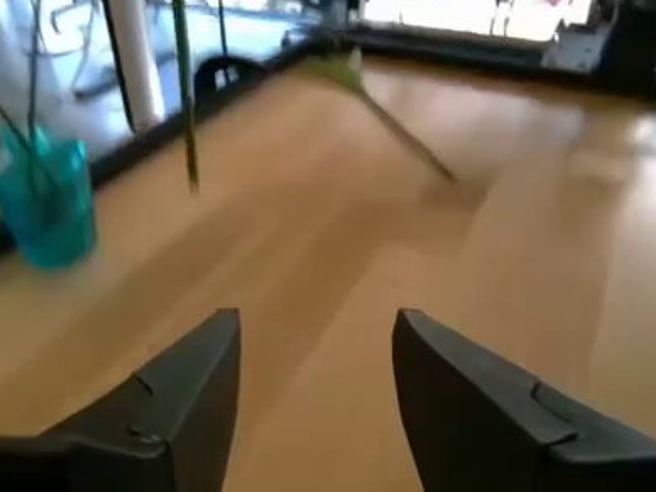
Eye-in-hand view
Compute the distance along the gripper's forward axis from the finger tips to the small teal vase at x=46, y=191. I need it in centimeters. About 24.9 centimeters
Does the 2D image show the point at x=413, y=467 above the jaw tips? No
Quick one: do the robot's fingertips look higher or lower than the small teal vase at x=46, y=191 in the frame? Lower
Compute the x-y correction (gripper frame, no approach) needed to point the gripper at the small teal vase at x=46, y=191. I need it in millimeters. Left by 150 millimeters and down by 32 millimeters
